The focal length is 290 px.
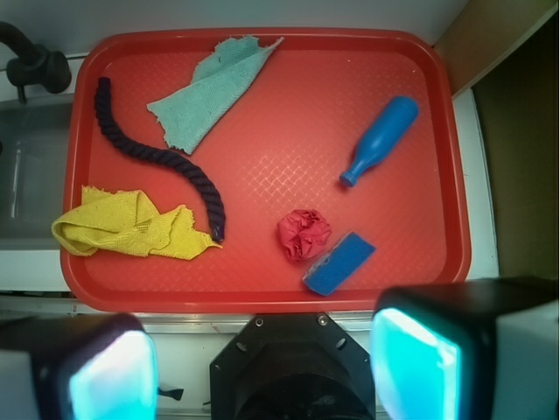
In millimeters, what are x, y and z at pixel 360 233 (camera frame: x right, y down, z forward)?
(96, 19, 290)

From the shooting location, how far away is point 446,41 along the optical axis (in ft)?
0.985

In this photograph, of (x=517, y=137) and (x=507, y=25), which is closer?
(x=507, y=25)

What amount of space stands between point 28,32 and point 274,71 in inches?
10.92

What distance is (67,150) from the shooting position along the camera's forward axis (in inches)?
11.14

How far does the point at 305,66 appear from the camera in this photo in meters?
0.308

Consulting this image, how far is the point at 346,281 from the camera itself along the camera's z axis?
28.5 centimetres

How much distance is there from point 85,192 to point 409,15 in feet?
1.280

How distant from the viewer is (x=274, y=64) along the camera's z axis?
1.011 ft

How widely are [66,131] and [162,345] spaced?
0.817 ft

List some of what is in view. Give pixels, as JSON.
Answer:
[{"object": "rope", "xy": [157, 157]}]

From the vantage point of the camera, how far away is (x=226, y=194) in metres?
0.294

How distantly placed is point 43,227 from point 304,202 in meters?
0.277

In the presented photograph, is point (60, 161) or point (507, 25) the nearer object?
point (507, 25)

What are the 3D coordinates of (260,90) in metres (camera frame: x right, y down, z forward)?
(-0.006, -0.132, 0.305)

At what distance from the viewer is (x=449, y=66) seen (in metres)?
0.301

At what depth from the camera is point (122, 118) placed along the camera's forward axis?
0.300m
